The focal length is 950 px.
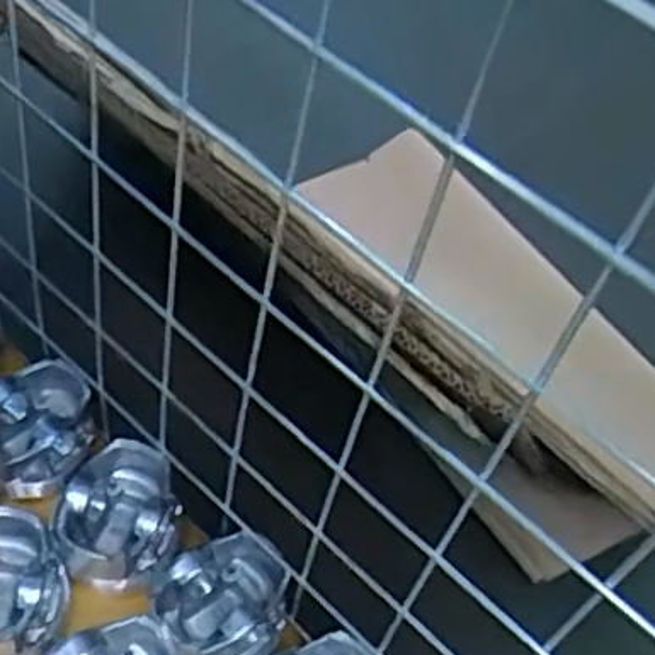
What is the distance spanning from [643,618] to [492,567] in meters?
0.065

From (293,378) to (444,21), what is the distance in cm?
18.0

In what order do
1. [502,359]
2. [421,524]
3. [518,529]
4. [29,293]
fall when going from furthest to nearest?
[29,293]
[421,524]
[518,529]
[502,359]

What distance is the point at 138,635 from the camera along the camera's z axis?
0.506 metres

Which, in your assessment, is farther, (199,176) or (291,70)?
(199,176)

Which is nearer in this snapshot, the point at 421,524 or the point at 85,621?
the point at 421,524

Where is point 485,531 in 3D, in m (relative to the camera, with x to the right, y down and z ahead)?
(0.062, 0.080, 0.377)

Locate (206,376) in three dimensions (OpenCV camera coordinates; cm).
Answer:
(-6.0, 2.5, 47.3)

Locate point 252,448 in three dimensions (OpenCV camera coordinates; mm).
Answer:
(-37, 61, 473)

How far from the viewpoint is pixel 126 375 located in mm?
540

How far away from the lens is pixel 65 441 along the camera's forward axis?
56.7cm

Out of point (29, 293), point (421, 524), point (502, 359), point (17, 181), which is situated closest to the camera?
point (502, 359)

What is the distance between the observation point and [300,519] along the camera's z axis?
1.566 feet

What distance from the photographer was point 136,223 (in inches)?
17.51

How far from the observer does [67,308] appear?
55.0cm

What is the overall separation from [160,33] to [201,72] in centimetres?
2.4

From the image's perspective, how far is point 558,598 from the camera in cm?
36.6

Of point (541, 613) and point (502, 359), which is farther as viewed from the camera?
point (541, 613)

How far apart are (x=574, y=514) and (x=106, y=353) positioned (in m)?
0.300

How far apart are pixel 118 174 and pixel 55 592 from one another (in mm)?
241

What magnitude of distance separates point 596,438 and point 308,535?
8.06 inches

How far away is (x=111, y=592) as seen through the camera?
55.8 centimetres

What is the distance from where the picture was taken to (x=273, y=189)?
363mm
